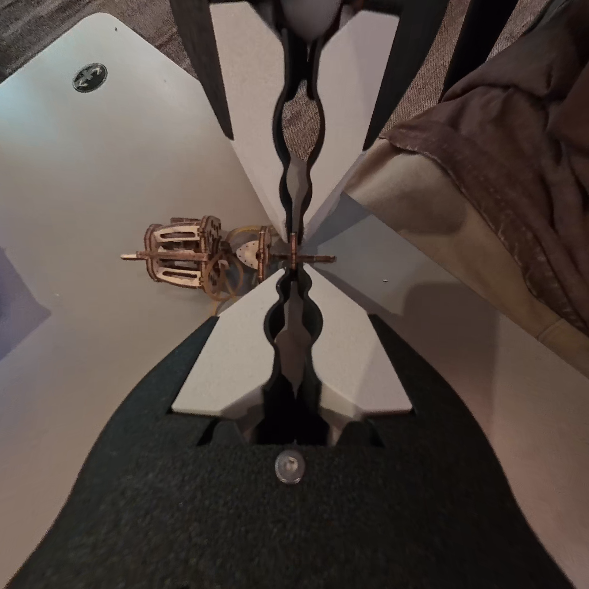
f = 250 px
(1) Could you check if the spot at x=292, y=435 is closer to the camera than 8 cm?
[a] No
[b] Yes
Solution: a
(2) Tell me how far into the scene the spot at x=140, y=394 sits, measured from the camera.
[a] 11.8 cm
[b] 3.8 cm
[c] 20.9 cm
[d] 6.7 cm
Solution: d
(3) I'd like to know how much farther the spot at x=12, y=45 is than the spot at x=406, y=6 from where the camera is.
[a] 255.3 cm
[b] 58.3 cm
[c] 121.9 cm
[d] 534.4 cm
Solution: c
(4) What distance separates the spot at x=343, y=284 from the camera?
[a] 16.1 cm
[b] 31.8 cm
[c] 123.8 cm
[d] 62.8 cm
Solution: a
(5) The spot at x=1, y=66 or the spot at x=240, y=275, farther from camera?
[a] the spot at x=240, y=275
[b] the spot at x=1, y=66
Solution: b
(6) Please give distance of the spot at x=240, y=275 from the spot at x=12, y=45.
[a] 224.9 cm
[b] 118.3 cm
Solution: a
